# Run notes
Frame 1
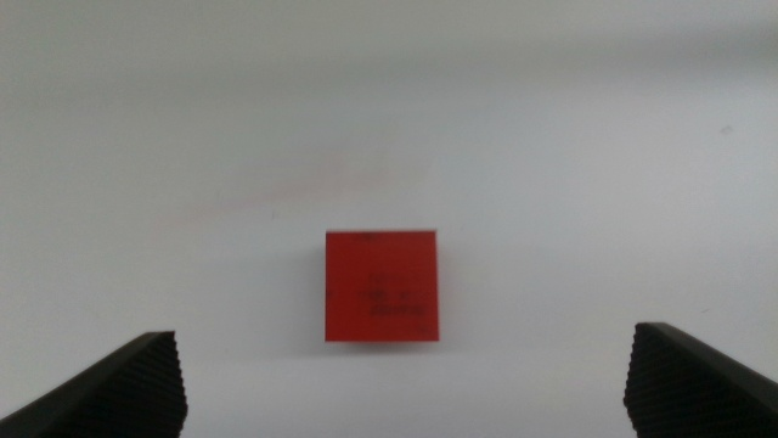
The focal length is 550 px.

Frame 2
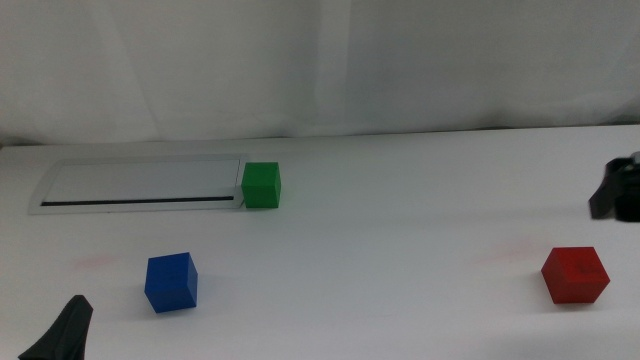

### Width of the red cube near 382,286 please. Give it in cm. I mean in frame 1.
about 5.3 cm

